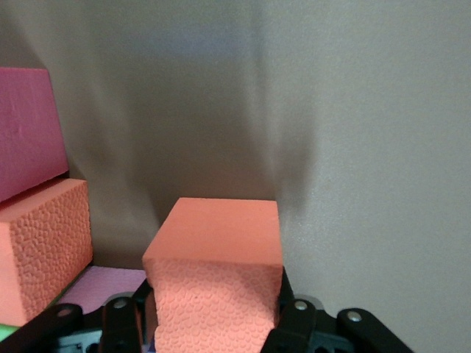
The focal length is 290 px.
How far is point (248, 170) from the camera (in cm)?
16.7
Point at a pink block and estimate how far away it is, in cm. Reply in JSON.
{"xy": [33, 158], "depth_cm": 14.9}
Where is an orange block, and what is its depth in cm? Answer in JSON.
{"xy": [213, 259], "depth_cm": 12.1}
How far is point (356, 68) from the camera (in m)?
0.146
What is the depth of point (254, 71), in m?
0.150
